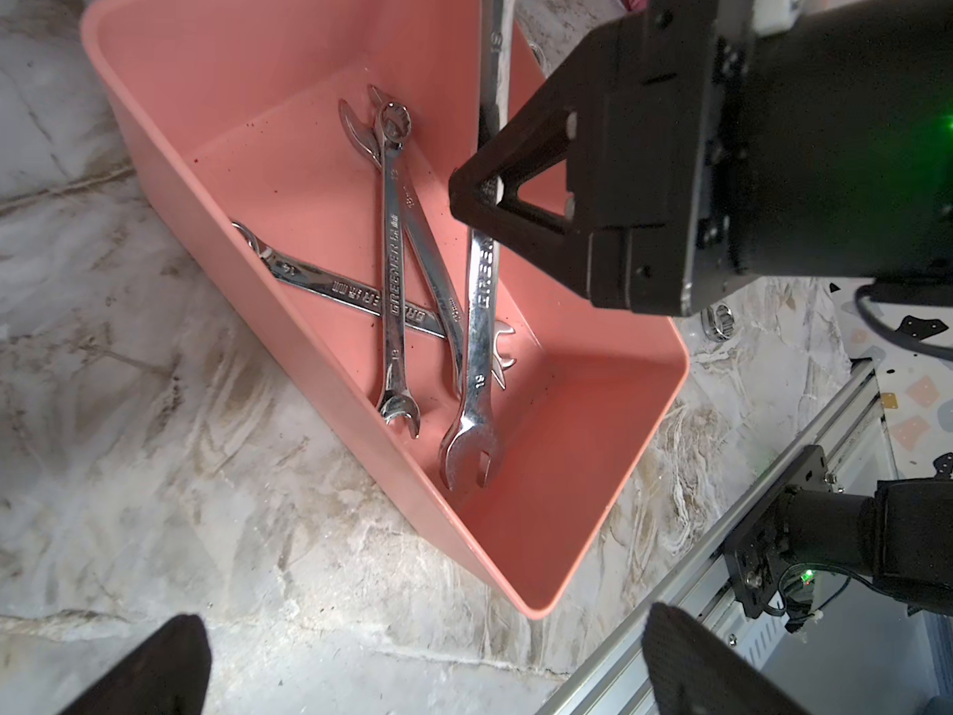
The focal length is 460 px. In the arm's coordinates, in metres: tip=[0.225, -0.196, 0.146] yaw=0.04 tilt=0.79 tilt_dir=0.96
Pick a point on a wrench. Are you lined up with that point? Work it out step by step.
Wrench: at (483, 318)
Where the gripper would land, going straight down: (277, 529)
Gap right in the picture ≈ 0.077 m
Gap up in the picture ≈ 0.089 m
Picture right, in the arm's axes = (cos(yaw), sin(yaw)) = (cos(0.04), sin(0.04)) = (0.999, 0.040)
Picture up, in the arm's axes = (-sin(yaw), cos(yaw)) = (-0.040, 0.999)
Move = gap right × picture right + gap up × picture up = 0.077 × (0.999, 0.040) + 0.089 × (-0.040, 0.999) = (0.073, 0.092) m
New position = tip + move = (0.225, -0.196) + (0.073, 0.092) = (0.298, -0.104) m
Distance to move = √(0.073² + 0.092²) = 0.117 m
Lined up (within 0.02 m)? 0.117 ≥ 0.02, so no
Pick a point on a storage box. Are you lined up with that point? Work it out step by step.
Storage box: at (220, 74)
Where the gripper would land, going straight down: (277, 529)
Gap right in the picture ≈ -0.038 m
Gap up in the picture ≈ 0.165 m
Picture right, in the arm's axes = (cos(yaw), sin(yaw)) = (cos(0.04), sin(0.04)) = (0.999, 0.040)
Picture up, in the arm's axes = (-sin(yaw), cos(yaw)) = (-0.040, 0.999)
Move = gap right × picture right + gap up × picture up = -0.038 × (0.999, 0.040) + 0.165 × (-0.040, 0.999) = (-0.045, 0.163) m
New position = tip + move = (0.225, -0.196) + (-0.045, 0.163) = (0.180, -0.033) m
Distance to move = √((-0.045)² + 0.163²) = 0.169 m
Lined up (within 0.02 m)? 0.169 ≥ 0.02, so no
